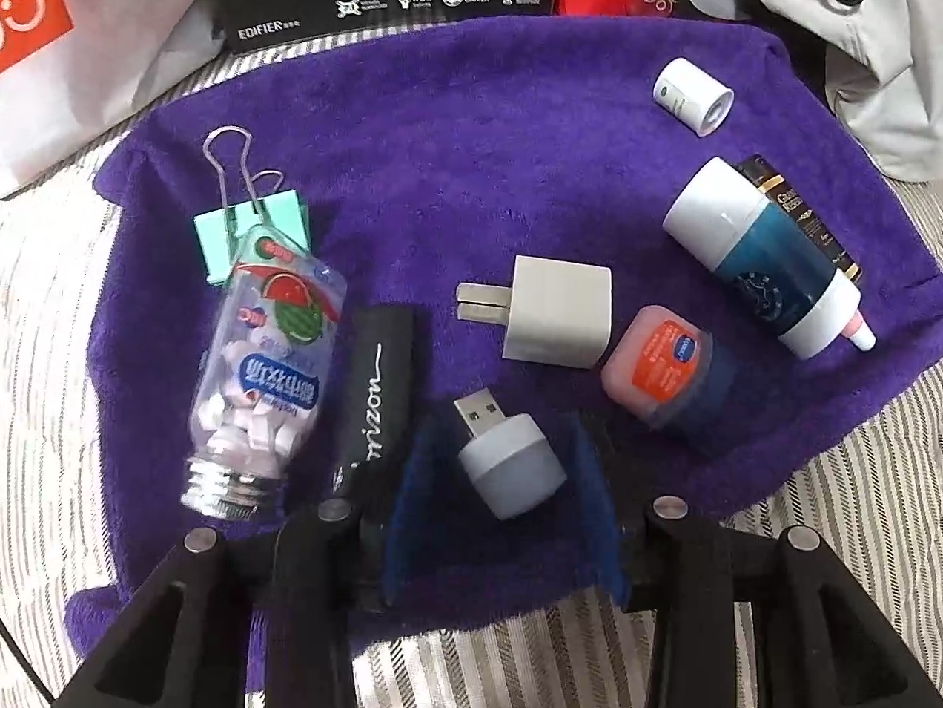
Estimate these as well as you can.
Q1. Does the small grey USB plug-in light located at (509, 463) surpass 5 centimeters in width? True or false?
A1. false

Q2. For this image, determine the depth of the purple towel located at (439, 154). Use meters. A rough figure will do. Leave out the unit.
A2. 0.18

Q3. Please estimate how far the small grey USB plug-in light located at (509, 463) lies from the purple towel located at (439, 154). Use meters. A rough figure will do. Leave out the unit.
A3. 0.13

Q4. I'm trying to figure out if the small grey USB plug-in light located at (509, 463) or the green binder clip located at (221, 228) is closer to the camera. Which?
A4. small grey USB plug-in light

